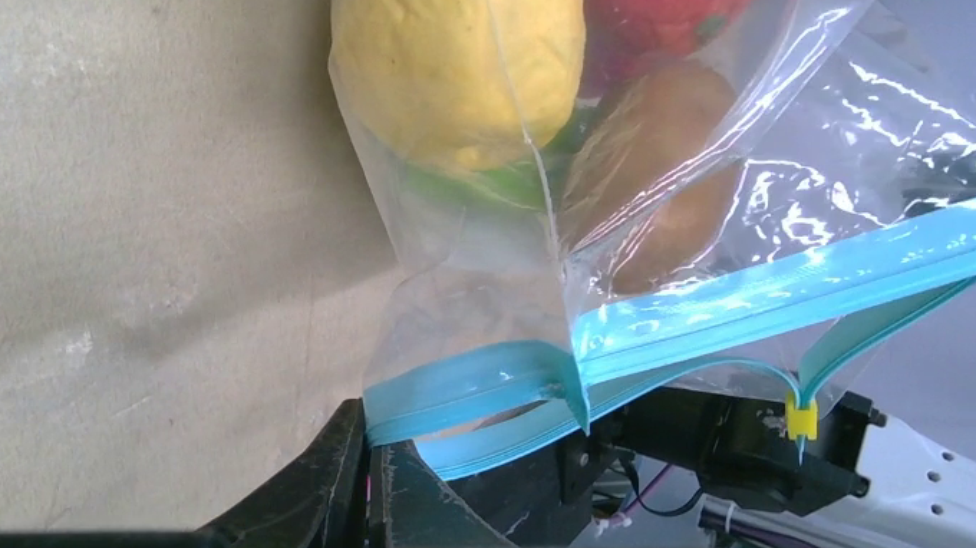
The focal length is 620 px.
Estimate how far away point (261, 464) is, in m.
0.236
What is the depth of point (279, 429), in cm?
24.0
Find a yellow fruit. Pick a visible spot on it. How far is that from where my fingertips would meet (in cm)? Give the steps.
Where the fingertips would meet: at (371, 413), depth ≈ 14.8 cm
Yellow fruit: at (460, 35), depth ≈ 15.5 cm
Ahead = object depth - fingertip depth = 15.5 - 14.8 = 0.7 cm
Right of the fingertips ≈ 2.2 cm
Down from the fingertips ≈ -9.4 cm
Distance = sqrt(ahead^2 + right^2 + down^2) = sqrt(0.7^2 + 2.2^2 + (-9.4)^2) = 9.7 cm
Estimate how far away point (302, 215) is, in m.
0.229
